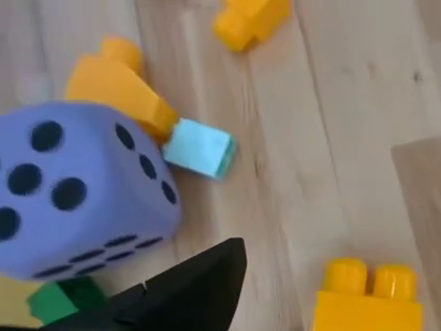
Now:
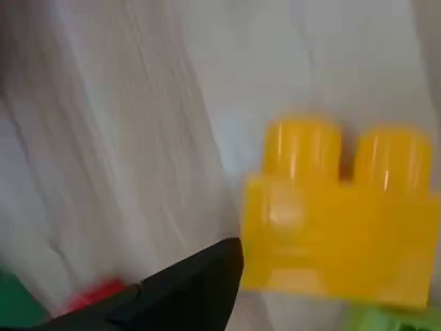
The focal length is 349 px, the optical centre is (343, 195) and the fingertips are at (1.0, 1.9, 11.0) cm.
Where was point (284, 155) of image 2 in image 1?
[336, 280]
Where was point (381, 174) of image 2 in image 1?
[389, 290]
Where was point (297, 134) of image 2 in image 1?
[344, 270]
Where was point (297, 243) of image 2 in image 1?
[343, 329]
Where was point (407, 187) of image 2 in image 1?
[403, 298]
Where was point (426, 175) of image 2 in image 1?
[414, 291]
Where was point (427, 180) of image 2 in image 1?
[415, 294]
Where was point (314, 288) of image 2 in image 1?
out of view
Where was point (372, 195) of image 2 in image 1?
[385, 302]
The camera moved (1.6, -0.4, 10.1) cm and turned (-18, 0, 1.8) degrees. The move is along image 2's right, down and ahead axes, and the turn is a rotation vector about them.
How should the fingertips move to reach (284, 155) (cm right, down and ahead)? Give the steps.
Match in image 1: (336, 280)
Lens distortion: small
Corrected for the turn = (336, 280) rotated by (18, 0, -1.8) degrees = (337, 169)
Parallax in x = 337 - 284 = 53 px
Pixels from centre = 337 - 343 = -6 px
Depth = (focal length * move right - pixels from centre * move ahead) / parallax = (349 * 1.6 - (-6) * 10.1) / 53 = (558.4 - (-60.6)) / 53 = 619 / 53 = 11.7 cm
Right of the camera = (x - centre x) * depth / focal length = (284 - 343) * 11.7 / 349 = -2.0 cm
Down from the camera = (y - centre y) * depth / focal length = (155 - 195) * 11.7 / 349 = -1.3 cm
From the fingertips = (right, down, depth) - fingertips = (-2.0, -1.3, 11.7) - (1.0, 1.9, 11.0) = (-3.0, -3.2, 0.7) cm
Between the fingers? no
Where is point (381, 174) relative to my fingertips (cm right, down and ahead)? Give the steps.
Match in image 1: (389, 290)
Lens distortion: small
Corrected for the turn = (389, 290) rotated by (18, 0, -1.8) degrees = (389, 177)
Parallax in x = 389 - 381 = 8 px, too small to triangulate
Depth: about 11.1 cm
Right of the camera = (x - centre x) * depth / focal length = (381 - 343) * 11.1 / 349 = 1.2 cm
Down from the camera = (y - centre y) * depth / focal length = (174 - 195) * 11.1 / 349 = -0.7 cm
From the fingertips = (right, down, depth) - fingertips = (1.2, -0.7, 11.1) - (1.0, 1.9, 11.0) = (0.2, -2.6, 0.1) cm
Between the fingers? no
